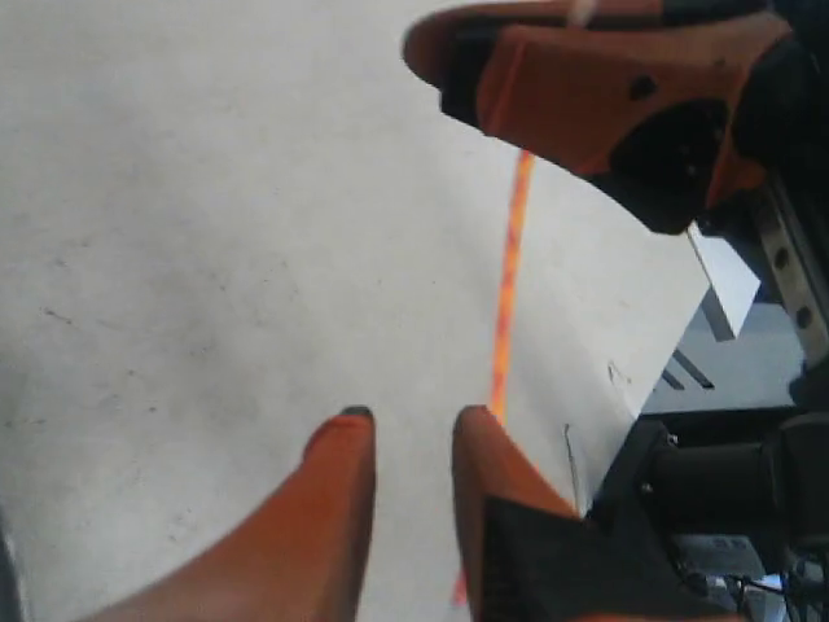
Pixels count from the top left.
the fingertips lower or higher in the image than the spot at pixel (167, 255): Lower
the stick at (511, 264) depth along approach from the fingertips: 31.5 centimeters
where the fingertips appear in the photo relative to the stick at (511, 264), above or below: Below
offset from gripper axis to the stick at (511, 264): Right by 6.6 centimeters, down by 7.2 centimeters
